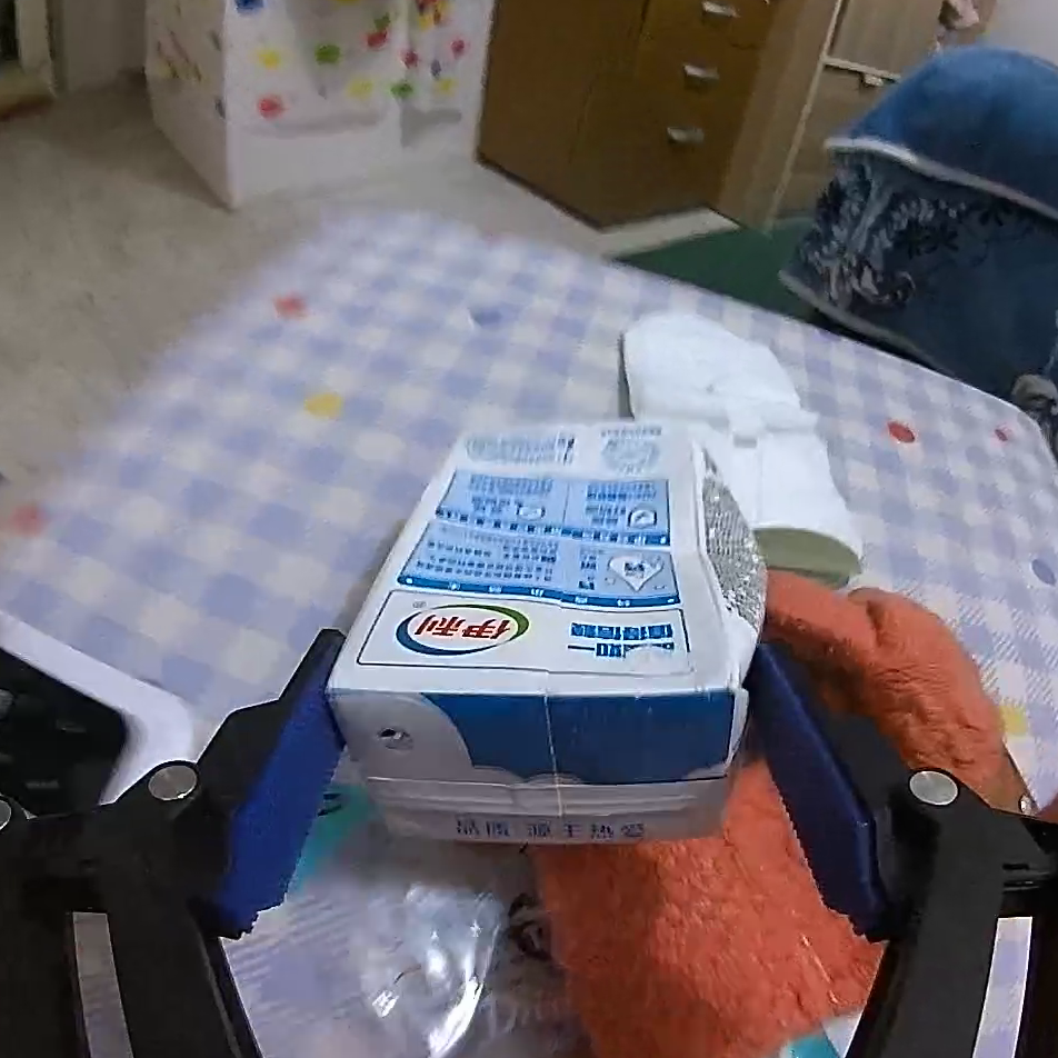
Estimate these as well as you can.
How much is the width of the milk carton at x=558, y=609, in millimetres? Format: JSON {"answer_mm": 71}
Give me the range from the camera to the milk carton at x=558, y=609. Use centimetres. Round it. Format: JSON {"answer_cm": 12}
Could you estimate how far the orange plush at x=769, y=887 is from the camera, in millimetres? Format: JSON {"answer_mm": 128}
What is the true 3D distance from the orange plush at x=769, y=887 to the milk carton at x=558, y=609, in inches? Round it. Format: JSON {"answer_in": 3}
